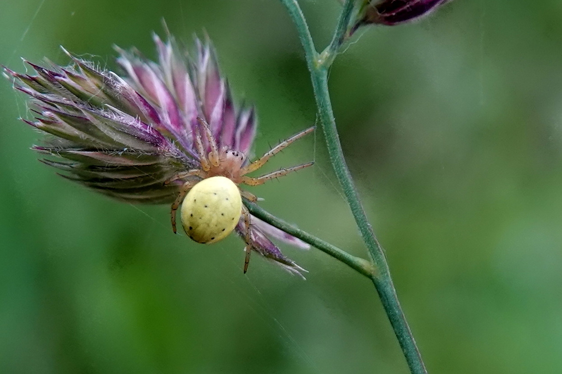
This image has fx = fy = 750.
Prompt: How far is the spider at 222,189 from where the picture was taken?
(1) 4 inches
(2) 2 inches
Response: (2) 2 inches

